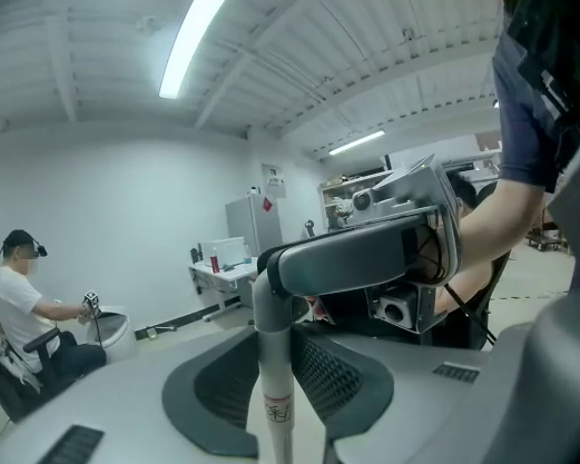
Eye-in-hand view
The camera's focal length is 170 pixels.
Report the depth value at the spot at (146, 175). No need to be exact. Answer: The spot at (146, 175) sits about 1.6 m away.
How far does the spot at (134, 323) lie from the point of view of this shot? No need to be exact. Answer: Roughly 1.3 m.
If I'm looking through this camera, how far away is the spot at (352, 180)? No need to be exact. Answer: About 3.8 m from the camera.
